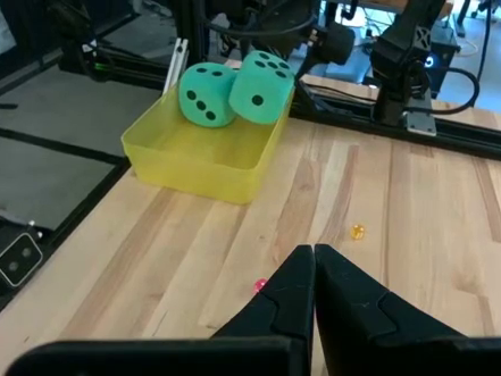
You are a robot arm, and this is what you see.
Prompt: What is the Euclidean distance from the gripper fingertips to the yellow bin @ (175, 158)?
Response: 39.5 centimetres

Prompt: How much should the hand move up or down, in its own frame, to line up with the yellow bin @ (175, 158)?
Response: 5.5 centimetres down

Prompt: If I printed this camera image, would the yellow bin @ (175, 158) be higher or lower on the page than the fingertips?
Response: higher

